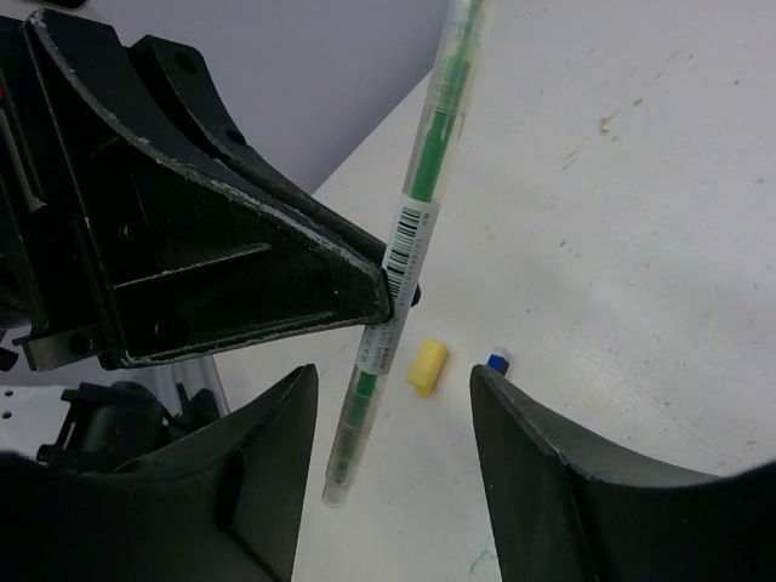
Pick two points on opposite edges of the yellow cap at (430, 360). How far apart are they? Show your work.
True size ≈ 4.3 cm
Edges: (416, 391), (439, 341)
Size in pixels = √((439 − 416)² + (391 − 341)²) = 55 px
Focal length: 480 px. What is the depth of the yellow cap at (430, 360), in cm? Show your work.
Depth = focal length × true size / size in pixels = 480 × 4.3 / 55 = 37.5 cm
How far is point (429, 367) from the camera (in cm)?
37.9
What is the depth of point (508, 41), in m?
0.572
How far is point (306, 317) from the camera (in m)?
0.123
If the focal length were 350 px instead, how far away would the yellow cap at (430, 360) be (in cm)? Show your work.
Depth = focal length × true size / size in pixels = 350 × 4.3 / 55 = 27.4 cm
